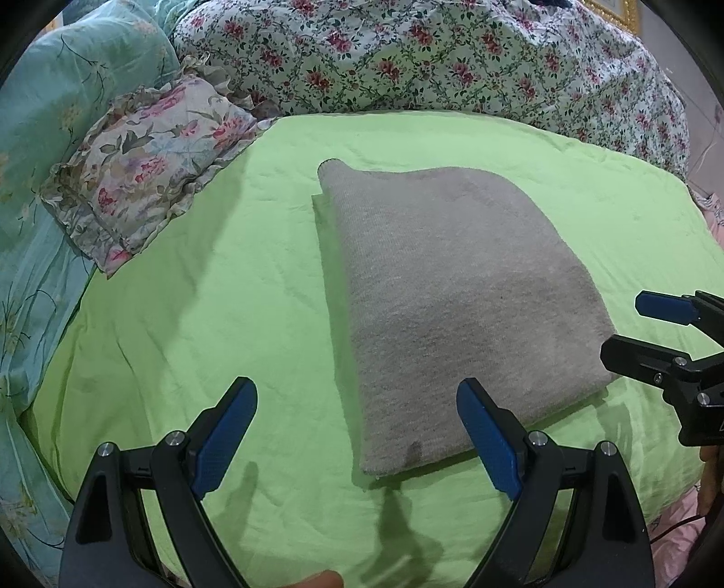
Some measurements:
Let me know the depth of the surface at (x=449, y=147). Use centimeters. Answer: The camera is 38.7 cm from the surface at (x=449, y=147).
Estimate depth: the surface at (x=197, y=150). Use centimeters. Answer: 37.4 cm, roughly.
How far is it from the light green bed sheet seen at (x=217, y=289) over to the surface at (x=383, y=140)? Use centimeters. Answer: I'd say 34.8 cm.
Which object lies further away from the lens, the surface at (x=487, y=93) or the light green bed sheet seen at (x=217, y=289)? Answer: Looks like the surface at (x=487, y=93).
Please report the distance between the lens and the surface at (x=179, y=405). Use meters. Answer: Depth: 0.202 m.
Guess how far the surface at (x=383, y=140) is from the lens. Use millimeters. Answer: The depth is 406 mm.
